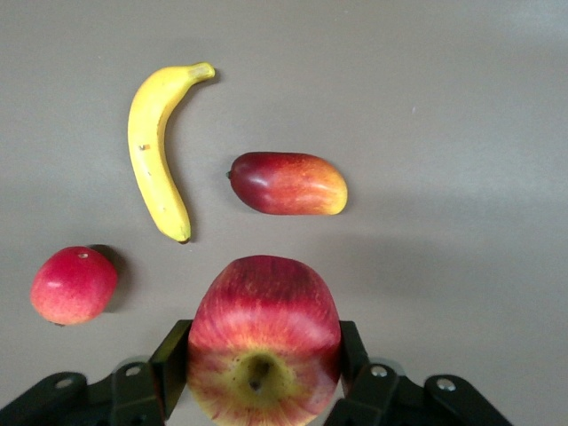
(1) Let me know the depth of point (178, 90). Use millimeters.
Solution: 355
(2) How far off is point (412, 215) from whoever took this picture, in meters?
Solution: 0.39
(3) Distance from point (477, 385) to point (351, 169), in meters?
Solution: 0.30
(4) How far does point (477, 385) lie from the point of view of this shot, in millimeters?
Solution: 406
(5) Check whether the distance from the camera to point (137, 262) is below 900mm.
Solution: Yep.
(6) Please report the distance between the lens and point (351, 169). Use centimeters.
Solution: 38
